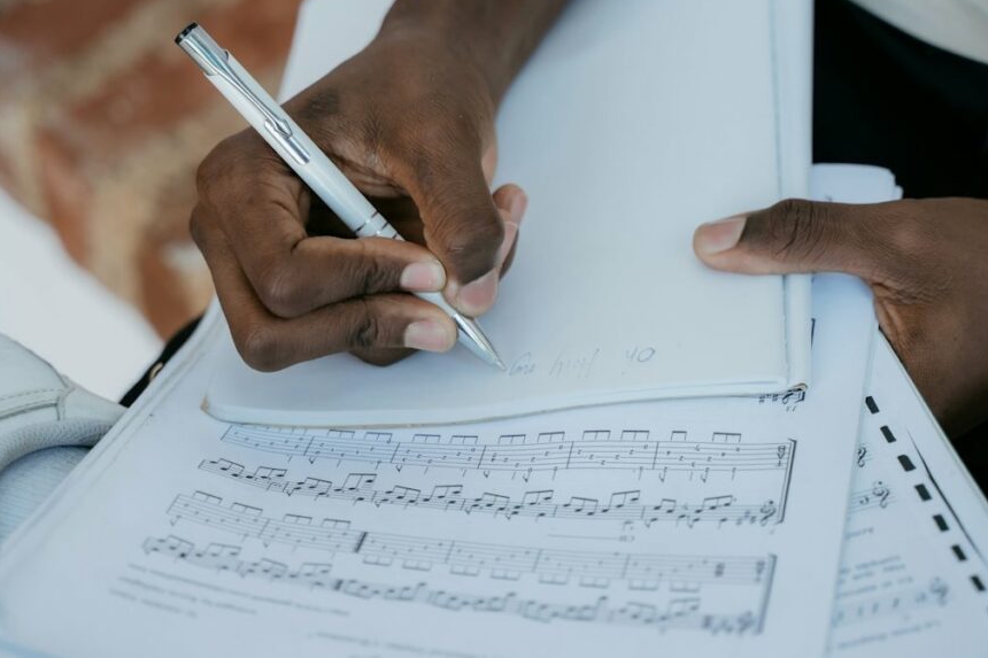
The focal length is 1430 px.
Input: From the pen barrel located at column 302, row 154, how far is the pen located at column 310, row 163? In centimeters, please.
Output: Approx. 0.4 centimeters.
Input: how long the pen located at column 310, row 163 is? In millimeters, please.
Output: Approx. 141 millimeters.
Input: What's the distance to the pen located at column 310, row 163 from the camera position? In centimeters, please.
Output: Approx. 43.3 centimeters.
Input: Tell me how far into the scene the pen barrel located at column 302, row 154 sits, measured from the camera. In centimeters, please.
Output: Approx. 43.3 centimeters.
